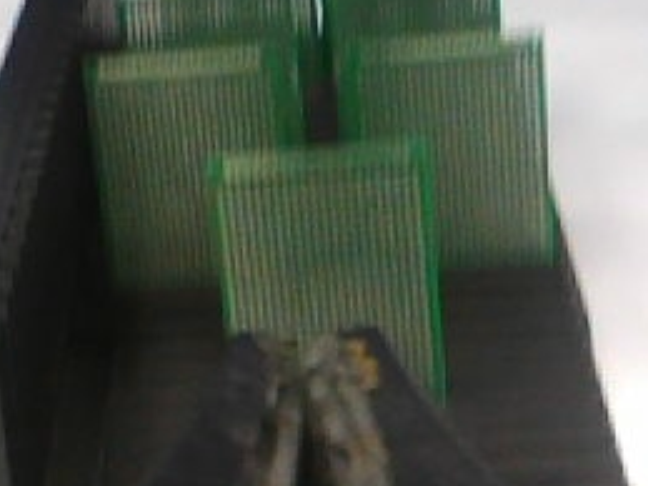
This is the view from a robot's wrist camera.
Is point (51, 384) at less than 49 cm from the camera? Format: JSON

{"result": true}

